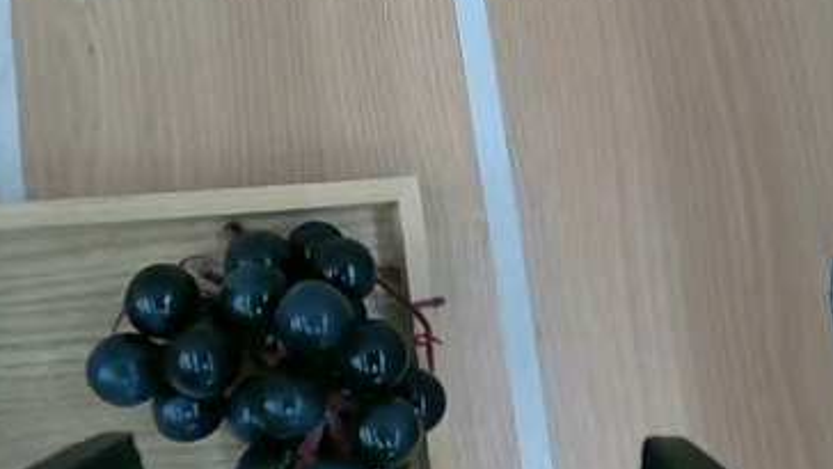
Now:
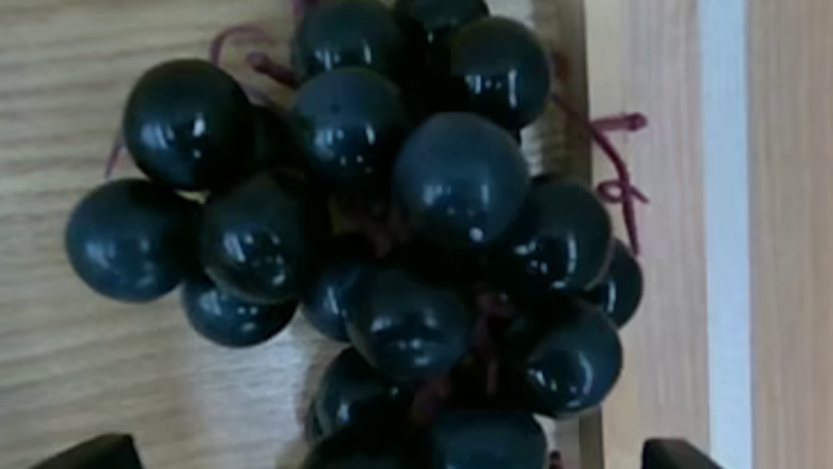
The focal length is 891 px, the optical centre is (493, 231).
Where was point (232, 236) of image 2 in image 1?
[185, 355]
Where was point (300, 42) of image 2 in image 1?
[229, 257]
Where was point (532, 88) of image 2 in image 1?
[362, 274]
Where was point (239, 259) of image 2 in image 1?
[188, 368]
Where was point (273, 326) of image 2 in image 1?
[208, 426]
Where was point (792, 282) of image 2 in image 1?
[578, 420]
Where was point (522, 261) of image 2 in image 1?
[356, 368]
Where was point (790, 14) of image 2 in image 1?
[552, 241]
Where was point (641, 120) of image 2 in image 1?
[442, 300]
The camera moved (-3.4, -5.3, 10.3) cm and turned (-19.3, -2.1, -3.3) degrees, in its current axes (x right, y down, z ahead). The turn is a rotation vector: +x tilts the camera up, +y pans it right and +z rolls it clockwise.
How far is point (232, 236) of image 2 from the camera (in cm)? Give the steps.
In image 1: (185, 355)
Lens distortion: small
Corrected for the turn = (185, 355) rotated by (19.3, 2.1, 3.3) degrees = (220, 35)
Disparity in y = 35 - 236 = -201 px
Pixels from centre = 35 - 231 = -196 px
Depth = (focal length * move down - pixels from centre * move ahead) / disparity = (891 * (-5.3) - (-196) * 10.3) / (-201) = (-4722.3 - (-2018.8)) / (-201) = -2703.5 / (-201) = 13.5 cm
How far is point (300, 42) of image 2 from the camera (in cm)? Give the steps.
In image 1: (229, 257)
Lens distortion: small
Corrected for the turn = (229, 257) rotated by (19.3, 2.1, 3.3) degrees = (260, -66)
Disparity in y = -66 - 42 = -108 px
Pixels from centre = -66 - 231 = -297 px
Depth = (focal length * move down - pixels from centre * move ahead) / disparity = (891 * (-5.3) - (-297) * 10.3) / (-108) = (-4722.3 - (-3059.1)) / (-108) = -1663.2 / (-108) = 15.4 cm
